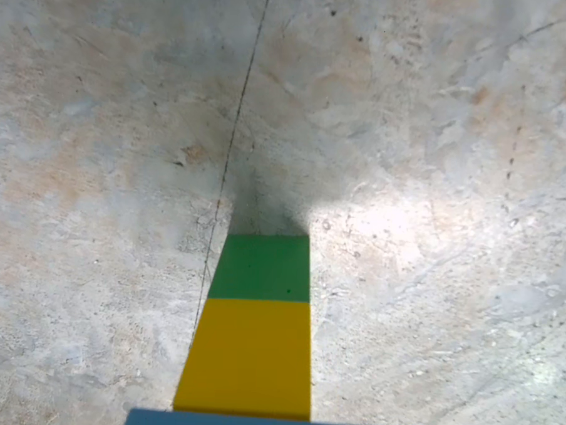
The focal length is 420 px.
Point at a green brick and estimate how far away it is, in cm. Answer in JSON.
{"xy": [262, 271], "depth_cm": 13.7}
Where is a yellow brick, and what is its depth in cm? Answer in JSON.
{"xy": [245, 375], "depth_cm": 10.0}
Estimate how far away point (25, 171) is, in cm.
15.5
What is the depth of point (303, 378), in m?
0.100
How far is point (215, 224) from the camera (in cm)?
15.9
